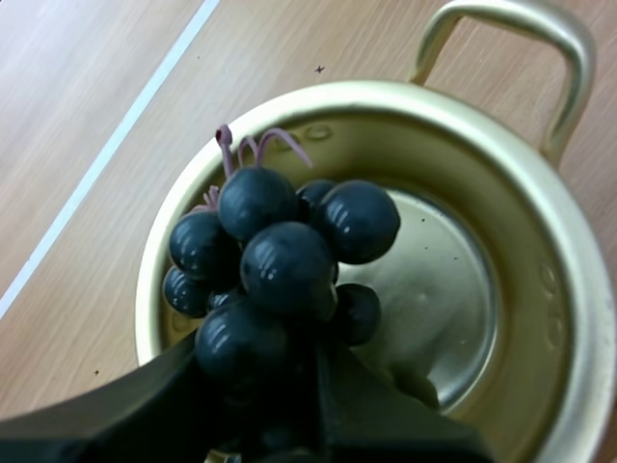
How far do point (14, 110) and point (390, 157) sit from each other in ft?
1.097

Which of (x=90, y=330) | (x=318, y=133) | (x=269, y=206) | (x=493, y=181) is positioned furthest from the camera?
(x=90, y=330)

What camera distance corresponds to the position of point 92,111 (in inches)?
11.22

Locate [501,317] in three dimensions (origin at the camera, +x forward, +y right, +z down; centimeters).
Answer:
(16.6, 8.5, 3.7)

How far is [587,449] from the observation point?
95 mm

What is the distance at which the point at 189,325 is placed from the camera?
0.163 meters

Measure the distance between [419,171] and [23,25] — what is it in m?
0.378

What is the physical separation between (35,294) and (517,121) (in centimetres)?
34.0

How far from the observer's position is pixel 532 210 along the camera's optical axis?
110mm

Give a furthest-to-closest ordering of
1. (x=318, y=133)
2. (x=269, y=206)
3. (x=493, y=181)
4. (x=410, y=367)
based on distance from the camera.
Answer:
1. (x=410, y=367)
2. (x=318, y=133)
3. (x=493, y=181)
4. (x=269, y=206)

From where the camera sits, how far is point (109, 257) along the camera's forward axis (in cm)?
25.9

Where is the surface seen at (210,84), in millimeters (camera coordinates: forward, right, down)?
(249, -67, -101)

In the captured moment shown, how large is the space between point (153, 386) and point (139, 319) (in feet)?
0.295

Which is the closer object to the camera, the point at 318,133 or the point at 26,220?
the point at 318,133

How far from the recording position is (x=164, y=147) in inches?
10.07

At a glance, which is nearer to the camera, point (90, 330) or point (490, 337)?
point (490, 337)

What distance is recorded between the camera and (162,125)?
0.849 feet

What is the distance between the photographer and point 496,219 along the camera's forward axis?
14.1 centimetres

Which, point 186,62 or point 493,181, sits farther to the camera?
point 186,62

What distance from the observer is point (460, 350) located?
0.173 metres

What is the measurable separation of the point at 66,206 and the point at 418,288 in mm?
261

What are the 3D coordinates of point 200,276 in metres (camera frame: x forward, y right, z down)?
(0.111, -0.033, 0.012)

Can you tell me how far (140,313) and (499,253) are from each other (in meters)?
0.153
